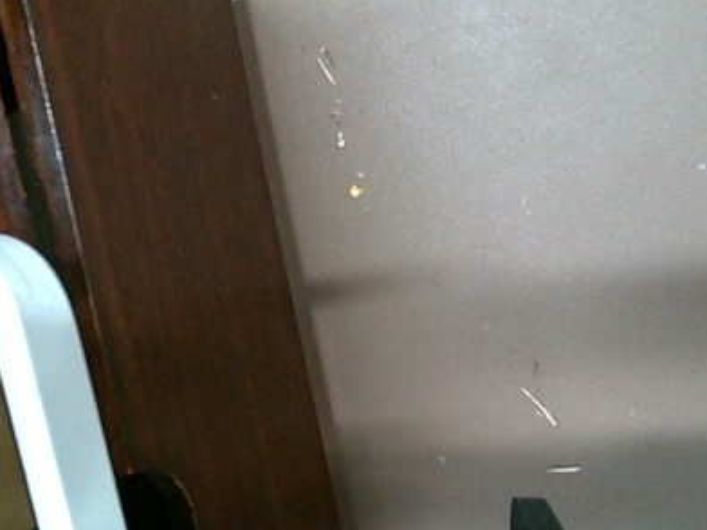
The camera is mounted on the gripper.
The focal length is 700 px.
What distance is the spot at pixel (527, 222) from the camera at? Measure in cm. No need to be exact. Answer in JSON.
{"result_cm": 24}
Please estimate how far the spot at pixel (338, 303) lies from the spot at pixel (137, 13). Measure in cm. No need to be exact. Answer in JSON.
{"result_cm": 13}
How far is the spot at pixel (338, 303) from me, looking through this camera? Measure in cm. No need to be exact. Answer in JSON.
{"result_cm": 27}
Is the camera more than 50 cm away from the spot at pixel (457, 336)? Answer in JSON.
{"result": false}
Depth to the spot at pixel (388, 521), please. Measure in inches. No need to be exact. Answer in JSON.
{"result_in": 11}
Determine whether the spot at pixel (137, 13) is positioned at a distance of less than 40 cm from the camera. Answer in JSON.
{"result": true}
